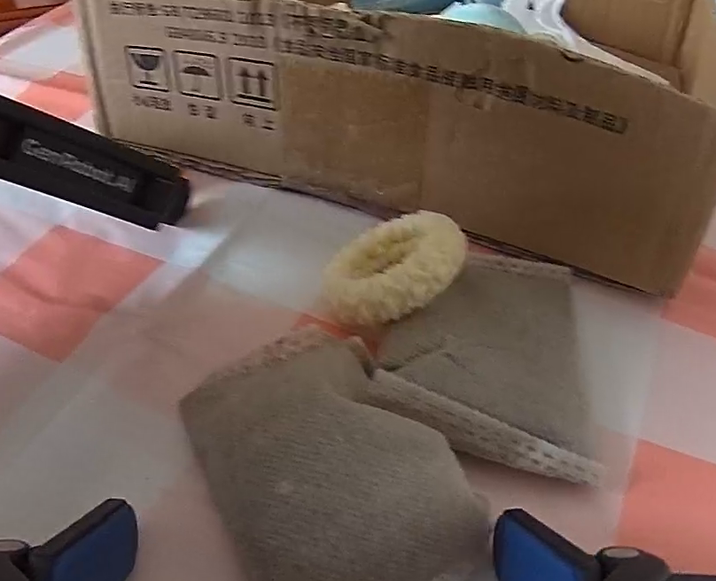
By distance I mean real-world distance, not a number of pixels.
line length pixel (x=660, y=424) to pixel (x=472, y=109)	113 mm
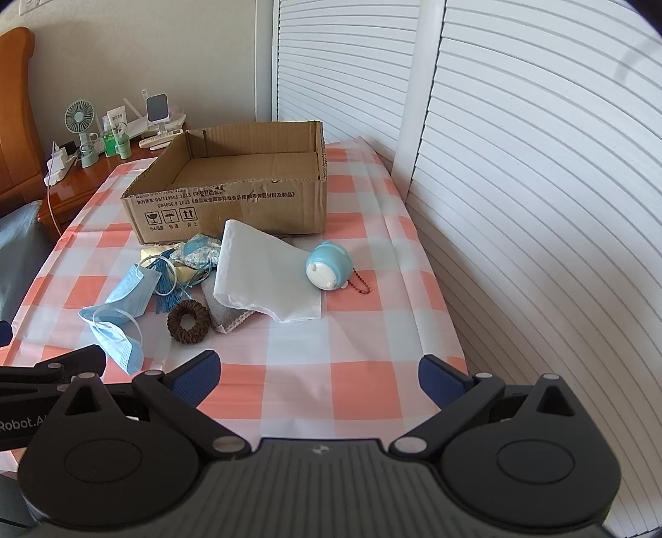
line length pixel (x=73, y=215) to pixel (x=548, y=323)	996 mm
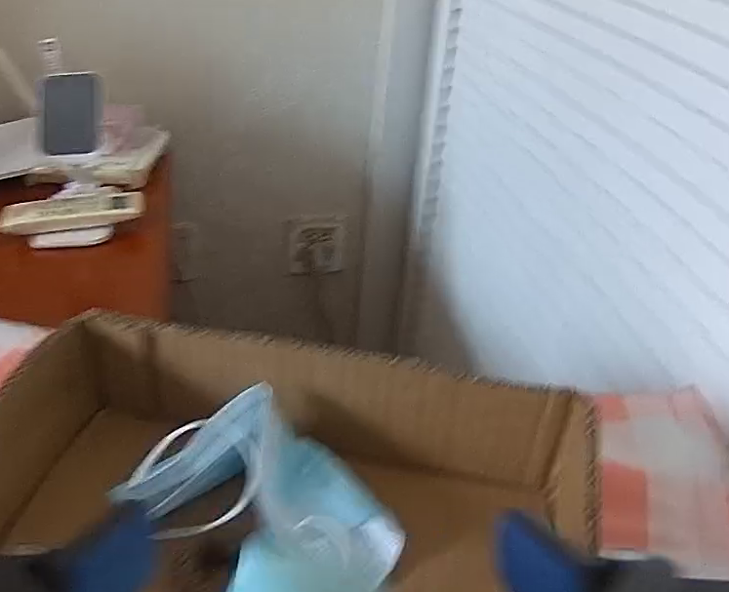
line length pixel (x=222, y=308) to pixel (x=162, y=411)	716 mm
